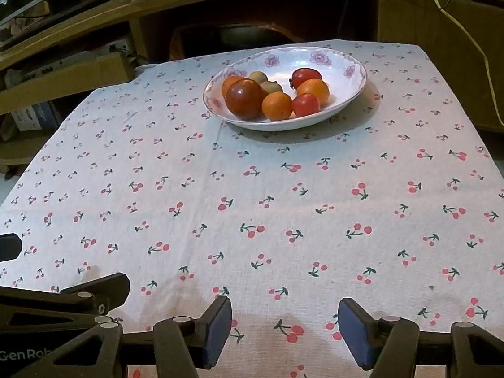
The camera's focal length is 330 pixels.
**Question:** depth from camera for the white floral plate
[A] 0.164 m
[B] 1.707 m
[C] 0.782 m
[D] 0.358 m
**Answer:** [D] 0.358 m

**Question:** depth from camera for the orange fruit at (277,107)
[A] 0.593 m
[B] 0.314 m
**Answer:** [B] 0.314 m

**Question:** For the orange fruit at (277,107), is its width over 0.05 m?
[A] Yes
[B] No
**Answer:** [B] No

